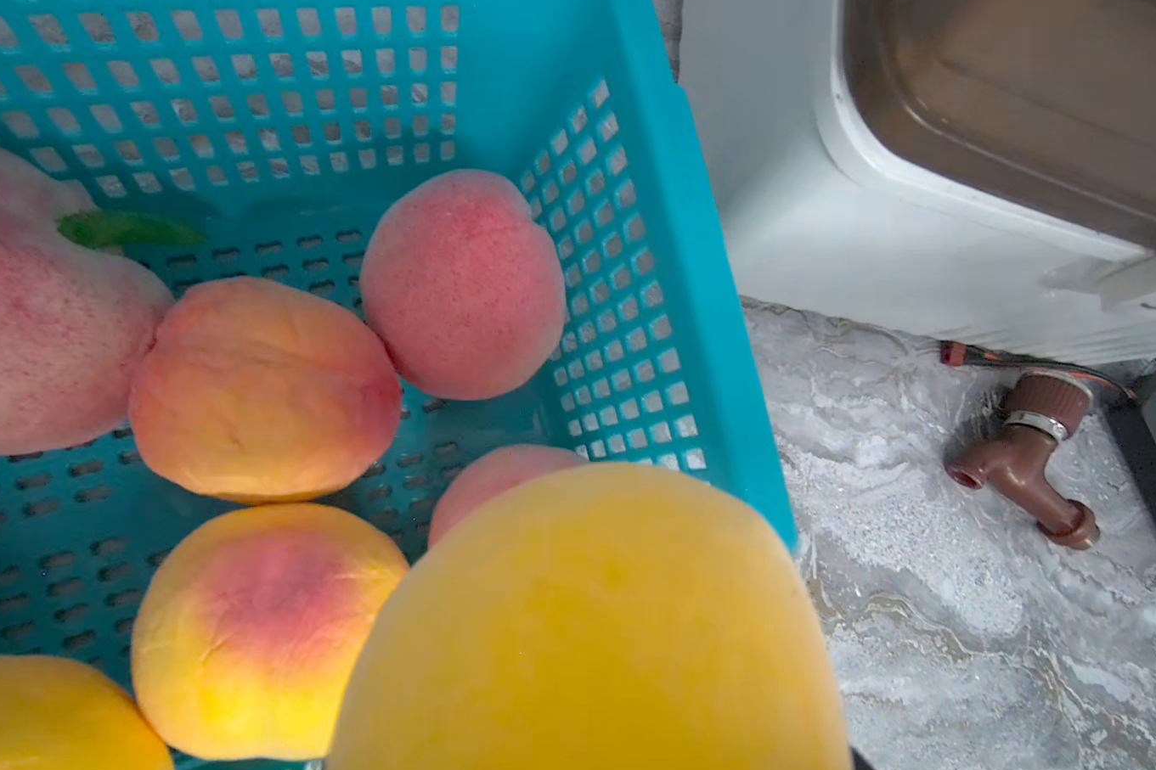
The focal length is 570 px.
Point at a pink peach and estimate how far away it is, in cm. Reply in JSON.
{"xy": [458, 275], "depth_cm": 17.6}
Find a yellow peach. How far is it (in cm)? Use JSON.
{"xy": [266, 597], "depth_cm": 16.0}
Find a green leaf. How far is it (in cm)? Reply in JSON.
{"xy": [101, 229], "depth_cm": 17.5}
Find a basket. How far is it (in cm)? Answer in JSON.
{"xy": [249, 105], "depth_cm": 18.8}
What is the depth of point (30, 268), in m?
0.148
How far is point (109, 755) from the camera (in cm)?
14.5
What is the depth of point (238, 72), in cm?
17.8
